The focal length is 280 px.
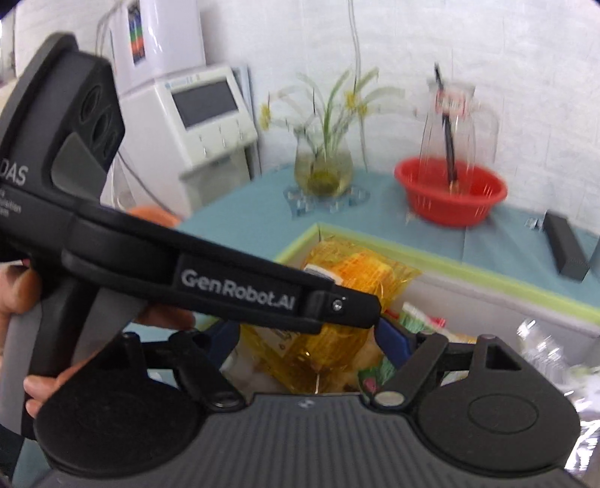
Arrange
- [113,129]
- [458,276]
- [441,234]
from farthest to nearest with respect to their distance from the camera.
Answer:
[441,234]
[458,276]
[113,129]

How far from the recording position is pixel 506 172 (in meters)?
0.406

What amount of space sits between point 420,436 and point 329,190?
1.515ft

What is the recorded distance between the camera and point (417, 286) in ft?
0.707

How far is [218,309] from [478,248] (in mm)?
369

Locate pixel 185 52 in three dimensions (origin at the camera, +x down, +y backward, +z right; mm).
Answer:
(-464, -486, -293)

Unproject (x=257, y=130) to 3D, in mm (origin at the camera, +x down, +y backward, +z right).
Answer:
(-314, -678, -137)

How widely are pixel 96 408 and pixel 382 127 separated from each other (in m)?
0.577

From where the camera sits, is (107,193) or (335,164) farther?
(107,193)

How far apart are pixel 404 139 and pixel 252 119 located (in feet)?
1.263

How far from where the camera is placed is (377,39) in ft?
1.317

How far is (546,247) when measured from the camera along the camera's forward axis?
0.318 m

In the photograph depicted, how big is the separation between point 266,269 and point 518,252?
39.4 centimetres

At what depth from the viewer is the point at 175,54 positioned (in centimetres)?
46.7

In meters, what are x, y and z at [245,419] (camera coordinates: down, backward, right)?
(0.035, -0.049, -0.013)

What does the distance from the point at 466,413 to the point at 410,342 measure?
0.053m

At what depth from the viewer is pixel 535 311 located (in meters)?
0.157

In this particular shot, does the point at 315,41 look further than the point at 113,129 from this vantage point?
Yes

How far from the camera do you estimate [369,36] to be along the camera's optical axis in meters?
0.405

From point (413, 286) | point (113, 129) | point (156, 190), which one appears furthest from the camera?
point (156, 190)

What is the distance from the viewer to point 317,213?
45.4cm

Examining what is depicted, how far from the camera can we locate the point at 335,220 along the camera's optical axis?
429mm

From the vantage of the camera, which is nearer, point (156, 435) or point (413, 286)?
point (156, 435)
